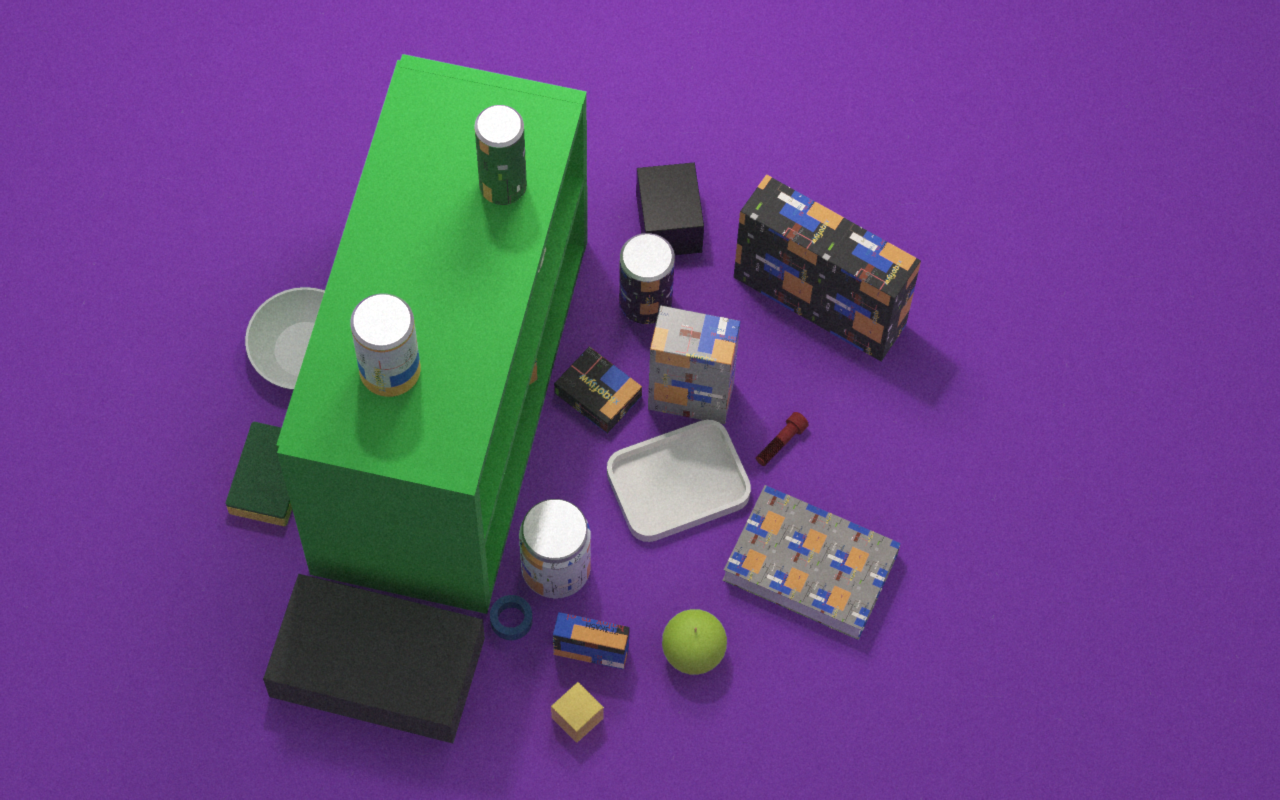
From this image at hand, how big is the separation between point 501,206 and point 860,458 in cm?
57.4

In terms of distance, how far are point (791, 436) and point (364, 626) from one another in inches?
22.37

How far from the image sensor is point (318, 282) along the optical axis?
3331mm

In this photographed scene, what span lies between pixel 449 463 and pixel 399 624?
308 mm

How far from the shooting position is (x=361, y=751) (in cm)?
307.5

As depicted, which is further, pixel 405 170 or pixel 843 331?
pixel 843 331

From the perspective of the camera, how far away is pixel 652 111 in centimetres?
344.3

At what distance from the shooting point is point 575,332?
330.6cm

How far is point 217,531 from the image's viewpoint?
3.187 m

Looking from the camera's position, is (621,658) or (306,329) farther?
(306,329)

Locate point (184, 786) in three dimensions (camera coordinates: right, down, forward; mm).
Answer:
(-520, 441, 3054)

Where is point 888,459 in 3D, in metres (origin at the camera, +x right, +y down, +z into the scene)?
(0.301, 0.072, 3.240)

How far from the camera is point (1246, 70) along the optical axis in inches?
137.07

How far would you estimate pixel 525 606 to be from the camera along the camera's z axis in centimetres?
313.2

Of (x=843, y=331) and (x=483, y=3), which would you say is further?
(x=483, y=3)

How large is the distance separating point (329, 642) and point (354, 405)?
337 mm

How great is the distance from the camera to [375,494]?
288.7 centimetres

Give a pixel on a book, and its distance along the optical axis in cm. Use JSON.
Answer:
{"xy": [811, 562], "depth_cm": 314.4}
